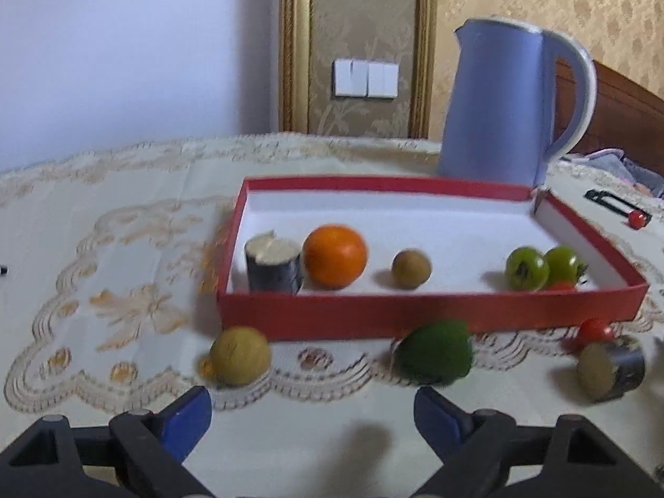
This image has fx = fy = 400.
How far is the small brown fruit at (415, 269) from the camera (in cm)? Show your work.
Actual size ~ 2.7 cm
Edges: (391, 269), (431, 269)
Apparent size = 431 - 391 = 40 px
Distance from the camera = focal length * actual size / apparent size = 400 * 2.7 / 40 = 27.0 cm
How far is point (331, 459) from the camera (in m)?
0.158
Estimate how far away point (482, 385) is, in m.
0.194
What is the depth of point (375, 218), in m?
0.352
